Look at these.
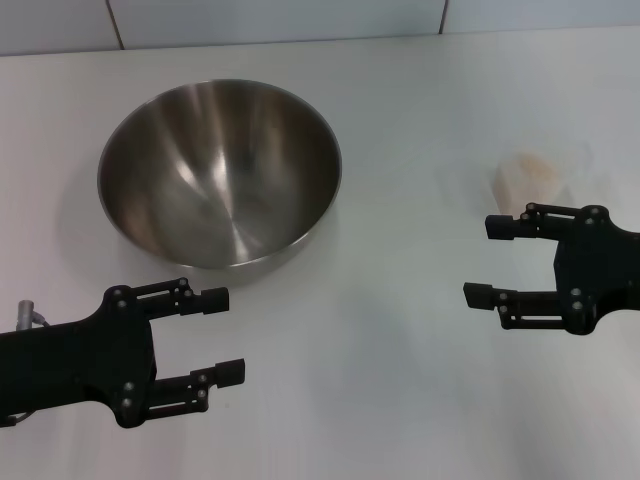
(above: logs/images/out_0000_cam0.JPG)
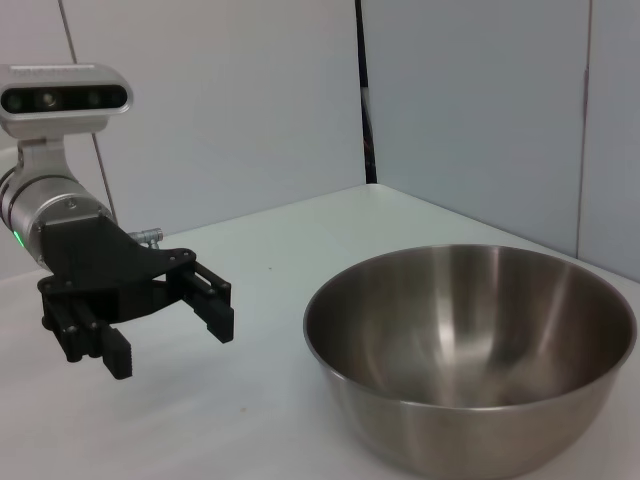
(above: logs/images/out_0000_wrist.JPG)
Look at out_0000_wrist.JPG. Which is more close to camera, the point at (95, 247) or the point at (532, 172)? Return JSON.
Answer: {"value": "point at (95, 247)"}
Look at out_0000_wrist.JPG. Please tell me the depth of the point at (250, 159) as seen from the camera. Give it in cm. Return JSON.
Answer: {"value_cm": 89.3}
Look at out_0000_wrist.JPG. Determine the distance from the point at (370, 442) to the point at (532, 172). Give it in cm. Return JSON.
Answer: {"value_cm": 42.2}
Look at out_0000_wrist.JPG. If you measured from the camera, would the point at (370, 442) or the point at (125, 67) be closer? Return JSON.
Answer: {"value": "point at (370, 442)"}
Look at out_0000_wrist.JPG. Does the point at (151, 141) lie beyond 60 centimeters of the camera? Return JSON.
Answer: {"value": true}
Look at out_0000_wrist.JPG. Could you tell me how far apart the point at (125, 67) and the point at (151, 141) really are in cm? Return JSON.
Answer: {"value_cm": 9.9}
